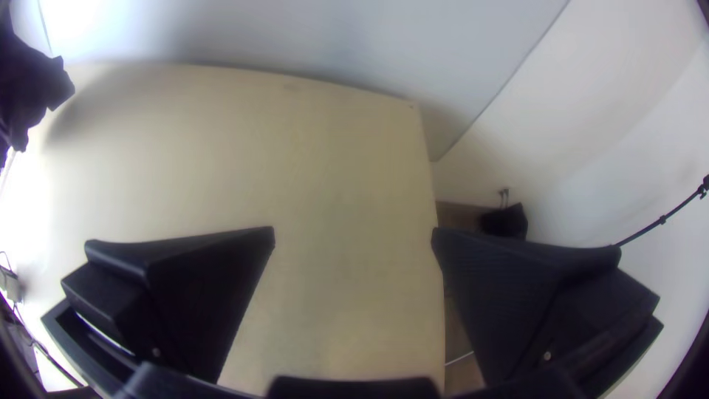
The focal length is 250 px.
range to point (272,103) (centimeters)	49
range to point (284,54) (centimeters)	61
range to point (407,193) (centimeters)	46
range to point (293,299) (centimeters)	32
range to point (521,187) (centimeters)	121
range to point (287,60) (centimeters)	62
